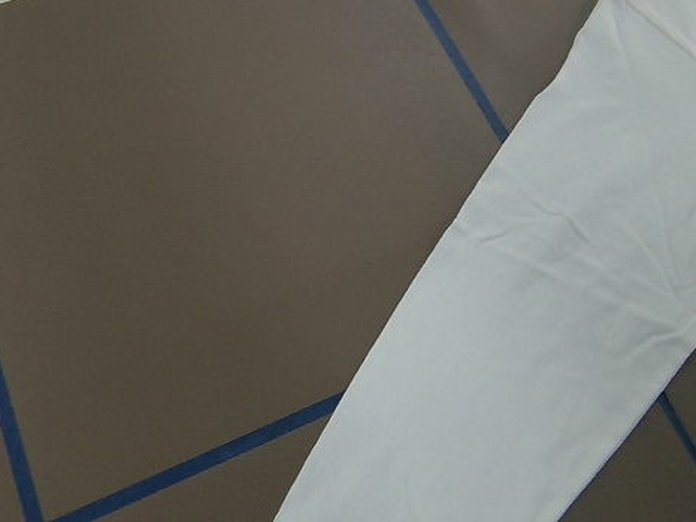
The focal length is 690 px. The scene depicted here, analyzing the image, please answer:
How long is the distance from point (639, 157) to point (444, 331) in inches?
8.53

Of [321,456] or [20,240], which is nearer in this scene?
[321,456]

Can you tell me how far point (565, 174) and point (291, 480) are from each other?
0.303 meters

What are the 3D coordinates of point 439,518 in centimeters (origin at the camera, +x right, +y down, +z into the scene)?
(5.6, 15.9, 43.7)

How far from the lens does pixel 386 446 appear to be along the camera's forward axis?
0.449m

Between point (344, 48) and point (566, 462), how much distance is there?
0.351m

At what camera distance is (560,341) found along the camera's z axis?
1.598 feet

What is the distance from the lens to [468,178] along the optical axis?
1.738 feet

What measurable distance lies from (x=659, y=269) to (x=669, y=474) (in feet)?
0.468

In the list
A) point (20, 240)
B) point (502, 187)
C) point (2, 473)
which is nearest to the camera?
point (2, 473)

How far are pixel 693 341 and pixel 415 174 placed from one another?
22.7 centimetres

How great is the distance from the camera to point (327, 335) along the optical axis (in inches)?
18.64

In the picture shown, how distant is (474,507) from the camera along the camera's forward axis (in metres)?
0.442

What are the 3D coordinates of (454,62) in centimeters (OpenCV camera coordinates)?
(8.7, -16.3, 56.9)

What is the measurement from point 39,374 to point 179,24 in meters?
0.296

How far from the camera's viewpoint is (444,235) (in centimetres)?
50.8

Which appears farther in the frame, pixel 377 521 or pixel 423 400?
pixel 423 400

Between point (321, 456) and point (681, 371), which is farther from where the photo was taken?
point (681, 371)

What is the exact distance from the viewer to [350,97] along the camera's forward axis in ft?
1.792

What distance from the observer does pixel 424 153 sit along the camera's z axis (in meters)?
0.534

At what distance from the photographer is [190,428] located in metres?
0.442

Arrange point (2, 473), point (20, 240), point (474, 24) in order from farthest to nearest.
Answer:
point (474, 24), point (20, 240), point (2, 473)

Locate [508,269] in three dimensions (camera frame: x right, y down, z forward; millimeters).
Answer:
(114, 6, 503)
